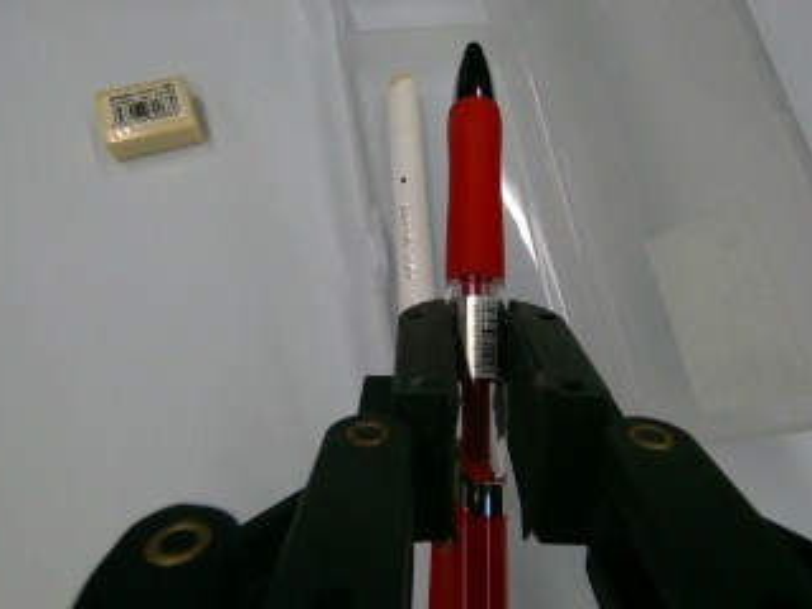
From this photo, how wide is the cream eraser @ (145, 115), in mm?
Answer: 33
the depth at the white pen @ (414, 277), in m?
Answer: 0.194
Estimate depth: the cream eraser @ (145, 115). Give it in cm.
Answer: 19.6
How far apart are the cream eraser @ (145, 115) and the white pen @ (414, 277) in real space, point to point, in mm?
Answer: 113
